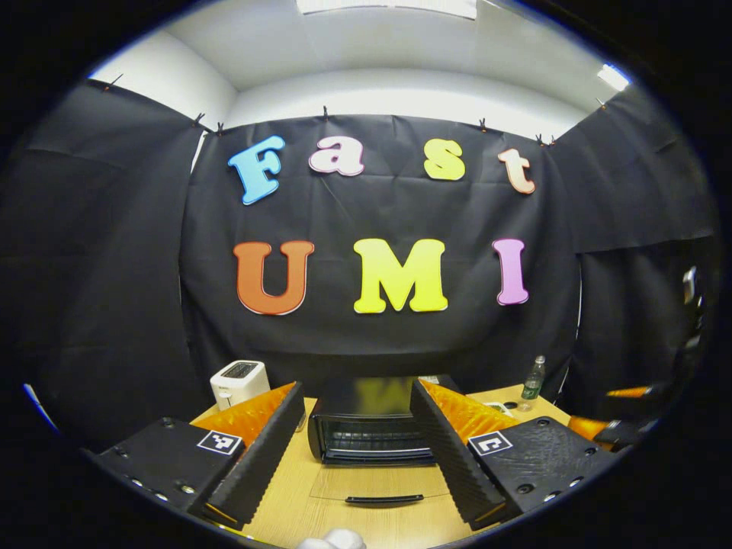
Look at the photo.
Operator: depth of point (238,282)
Robot: 756 mm
Operator: From where the camera is, is point (290,287) the more distant one compared to point (290,426)? Return a boolean.
Robot: true
Operator: Camera-to-point (458,181) range?
Robot: 824 mm
